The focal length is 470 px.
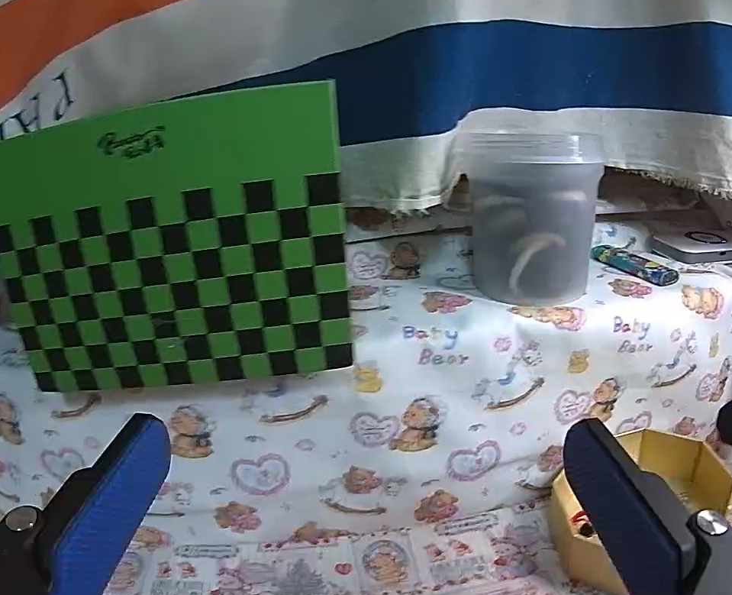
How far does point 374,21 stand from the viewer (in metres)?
0.25

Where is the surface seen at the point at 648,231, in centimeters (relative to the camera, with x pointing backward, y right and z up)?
(-36.3, 25.3, 5.7)

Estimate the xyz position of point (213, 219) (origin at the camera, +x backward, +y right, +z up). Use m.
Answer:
(-0.187, -0.064, 0.032)

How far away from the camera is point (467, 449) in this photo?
0.896 ft

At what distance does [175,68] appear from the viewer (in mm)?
260

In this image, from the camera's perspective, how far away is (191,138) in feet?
0.57

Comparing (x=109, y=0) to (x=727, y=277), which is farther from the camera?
(x=727, y=277)

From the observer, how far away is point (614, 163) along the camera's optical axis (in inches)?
12.52

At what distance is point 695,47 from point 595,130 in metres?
0.11

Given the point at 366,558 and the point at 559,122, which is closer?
the point at 366,558

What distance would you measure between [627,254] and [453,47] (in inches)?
8.22

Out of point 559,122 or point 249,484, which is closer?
point 249,484

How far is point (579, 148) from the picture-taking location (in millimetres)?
242

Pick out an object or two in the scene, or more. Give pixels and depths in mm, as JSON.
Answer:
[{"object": "lidded translucent tub", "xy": [534, 224], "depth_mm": 256}, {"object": "green checkered box", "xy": [175, 247], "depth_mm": 189}]

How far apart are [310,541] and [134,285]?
0.20 meters

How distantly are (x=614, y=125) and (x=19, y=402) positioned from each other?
1.496ft

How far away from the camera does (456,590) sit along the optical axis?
233 millimetres

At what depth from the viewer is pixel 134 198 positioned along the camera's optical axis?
17.8 centimetres
